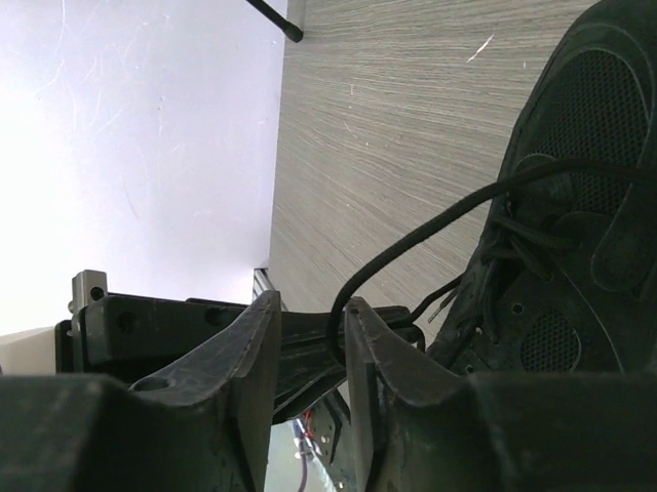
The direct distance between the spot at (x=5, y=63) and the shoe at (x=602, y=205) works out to 724 mm.
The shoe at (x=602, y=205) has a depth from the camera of 150 mm.
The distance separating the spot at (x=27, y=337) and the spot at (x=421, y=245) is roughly 280 mm.
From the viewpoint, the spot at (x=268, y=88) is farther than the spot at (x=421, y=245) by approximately 355 mm.
